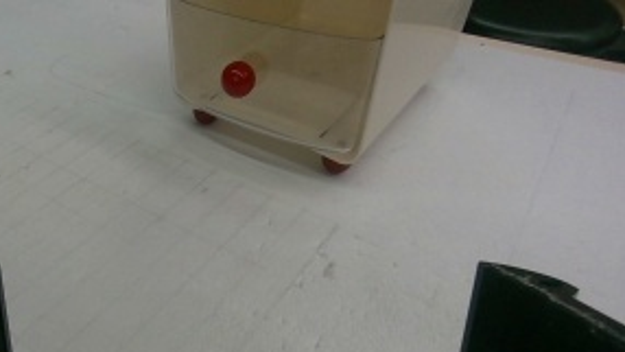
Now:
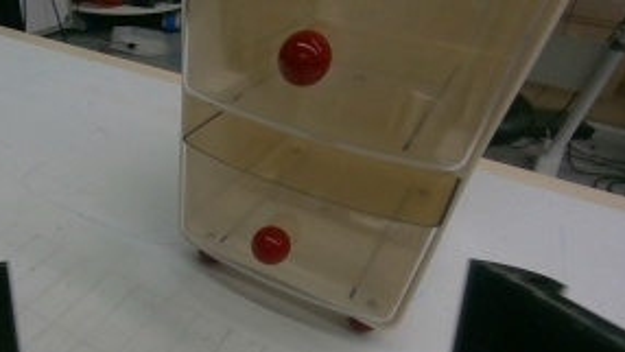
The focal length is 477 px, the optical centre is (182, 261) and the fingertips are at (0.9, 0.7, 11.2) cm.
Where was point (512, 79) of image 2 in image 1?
out of view
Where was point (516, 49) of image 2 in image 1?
out of view
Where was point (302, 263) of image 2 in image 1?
[279, 112]
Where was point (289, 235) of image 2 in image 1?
[254, 69]
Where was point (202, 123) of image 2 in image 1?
out of view
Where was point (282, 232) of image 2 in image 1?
[248, 66]
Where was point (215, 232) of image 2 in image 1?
[207, 93]
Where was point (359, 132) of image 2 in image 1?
out of view
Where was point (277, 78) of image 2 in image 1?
out of view
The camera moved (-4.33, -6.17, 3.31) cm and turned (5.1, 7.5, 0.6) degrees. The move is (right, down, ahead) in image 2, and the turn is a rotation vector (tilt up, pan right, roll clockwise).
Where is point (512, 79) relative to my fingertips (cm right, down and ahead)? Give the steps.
Same point in image 1: out of view, so can't triangulate
Depth ≈ 14.9 cm
Right of the camera = (x − centre x) × depth / focal length = (512 − 182) × 14.9 / 477 = 10.3 cm
Down from the camera = (y − centre y) × depth / focal length = (79 − 261) × 14.9 / 477 = -5.7 cm
From the fingertips = (right, down, depth) − fingertips = (10.3, -5.7, 14.9) − (0.9, 0.7, 11.2) = (9.4, -6.4, 3.7) cm
Between the fingers? no
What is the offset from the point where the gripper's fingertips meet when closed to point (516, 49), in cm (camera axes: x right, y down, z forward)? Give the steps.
Same point in image 1: out of view, so can't triangulate
Depth ≈ 14.4 cm
Right of the camera ≈ 10.2 cm
Down from the camera ≈ -6.5 cm
From the fingertips = (right, down, depth) − fingertips = (10.2, -6.5, 14.4) − (0.9, 0.7, 11.2) = (9.3, -7.2, 3.2) cm
Between the fingers? no
